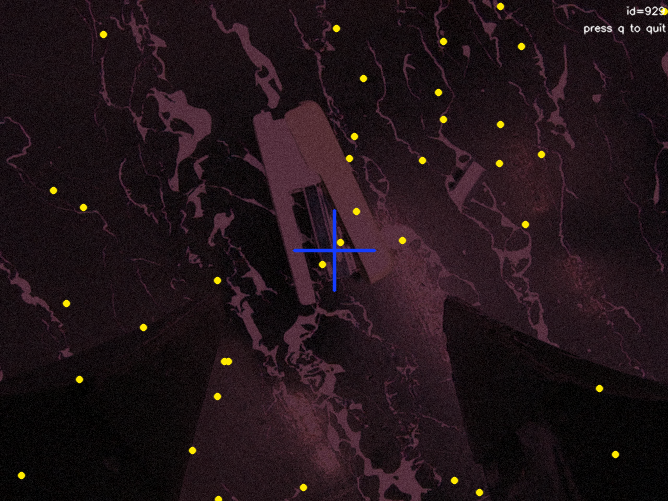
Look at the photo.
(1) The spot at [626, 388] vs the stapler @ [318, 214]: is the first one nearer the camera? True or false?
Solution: True
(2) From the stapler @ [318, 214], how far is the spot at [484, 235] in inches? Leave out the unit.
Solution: 4.2
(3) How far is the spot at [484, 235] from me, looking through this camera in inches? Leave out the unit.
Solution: 9.9
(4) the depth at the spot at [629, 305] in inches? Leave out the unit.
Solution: 10.4
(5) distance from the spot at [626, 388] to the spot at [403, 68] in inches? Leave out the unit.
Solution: 8.7
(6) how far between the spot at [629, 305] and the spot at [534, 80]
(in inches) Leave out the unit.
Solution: 6.2
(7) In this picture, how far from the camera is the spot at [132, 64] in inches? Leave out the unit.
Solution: 9.0
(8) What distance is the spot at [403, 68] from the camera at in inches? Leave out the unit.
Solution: 9.6
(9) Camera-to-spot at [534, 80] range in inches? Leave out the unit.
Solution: 10.0
